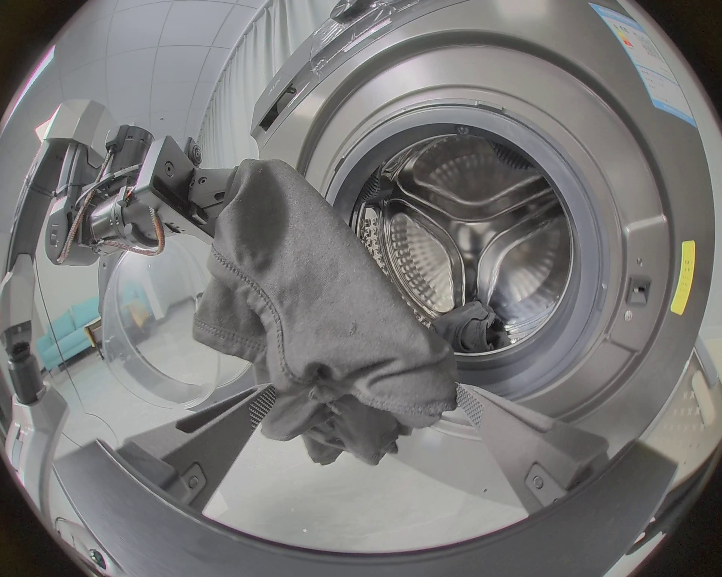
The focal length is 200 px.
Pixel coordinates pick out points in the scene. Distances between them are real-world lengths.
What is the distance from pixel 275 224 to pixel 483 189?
0.411m

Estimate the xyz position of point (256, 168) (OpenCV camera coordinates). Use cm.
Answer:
(-7.2, -8.3, 11.2)

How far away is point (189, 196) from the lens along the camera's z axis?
0.112 metres

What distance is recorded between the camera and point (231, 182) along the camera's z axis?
114 millimetres

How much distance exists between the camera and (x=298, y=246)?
110 millimetres

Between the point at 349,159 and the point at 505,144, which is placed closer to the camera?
the point at 505,144

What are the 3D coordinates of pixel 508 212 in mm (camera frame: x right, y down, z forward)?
(289, -150, 317)

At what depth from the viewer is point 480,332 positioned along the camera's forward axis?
0.266 metres

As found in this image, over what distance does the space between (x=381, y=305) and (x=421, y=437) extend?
340 mm

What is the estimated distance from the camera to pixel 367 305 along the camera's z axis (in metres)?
0.100

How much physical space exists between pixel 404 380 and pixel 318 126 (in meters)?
0.285

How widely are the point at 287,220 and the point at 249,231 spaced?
0.024 metres

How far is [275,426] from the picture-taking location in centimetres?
13.3

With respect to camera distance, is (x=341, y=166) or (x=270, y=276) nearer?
(x=270, y=276)

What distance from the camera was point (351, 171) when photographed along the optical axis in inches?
7.88

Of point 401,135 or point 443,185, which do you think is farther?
point 443,185

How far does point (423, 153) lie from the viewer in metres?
0.397

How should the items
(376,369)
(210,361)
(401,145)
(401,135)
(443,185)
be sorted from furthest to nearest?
(443,185) > (210,361) > (401,145) > (401,135) > (376,369)

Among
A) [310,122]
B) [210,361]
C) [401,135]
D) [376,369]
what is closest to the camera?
[376,369]

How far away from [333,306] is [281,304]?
31mm

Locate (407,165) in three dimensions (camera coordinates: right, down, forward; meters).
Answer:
(0.113, -0.307, 0.432)

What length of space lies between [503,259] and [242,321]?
0.451 m

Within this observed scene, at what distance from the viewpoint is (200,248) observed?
24.1 cm
